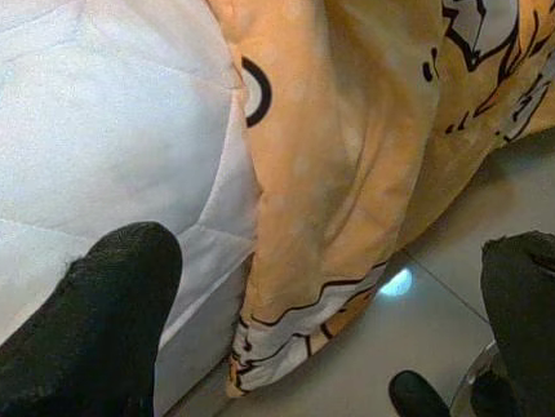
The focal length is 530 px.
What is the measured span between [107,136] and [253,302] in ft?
0.548

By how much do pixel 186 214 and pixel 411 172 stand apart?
0.177 metres

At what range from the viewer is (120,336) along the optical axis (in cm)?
7.2

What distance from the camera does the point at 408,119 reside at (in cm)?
34.8

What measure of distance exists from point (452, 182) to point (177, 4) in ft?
1.261

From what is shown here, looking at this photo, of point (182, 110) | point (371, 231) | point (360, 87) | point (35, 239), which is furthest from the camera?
point (371, 231)

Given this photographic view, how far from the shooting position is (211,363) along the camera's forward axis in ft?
1.520

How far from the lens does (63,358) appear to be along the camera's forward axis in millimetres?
61

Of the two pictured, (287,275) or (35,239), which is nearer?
(35,239)

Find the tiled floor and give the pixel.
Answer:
(540, 159)

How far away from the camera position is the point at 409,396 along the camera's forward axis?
2.432 feet

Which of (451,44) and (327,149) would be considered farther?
(451,44)

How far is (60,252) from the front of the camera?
0.255 metres

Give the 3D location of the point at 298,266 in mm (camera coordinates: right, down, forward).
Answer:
(15, 40, 360)

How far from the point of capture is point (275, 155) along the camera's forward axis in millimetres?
292

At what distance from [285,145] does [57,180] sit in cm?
11.8

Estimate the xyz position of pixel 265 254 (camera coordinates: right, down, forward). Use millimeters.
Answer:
(-8, 30, 335)

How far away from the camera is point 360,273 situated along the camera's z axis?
0.436 meters
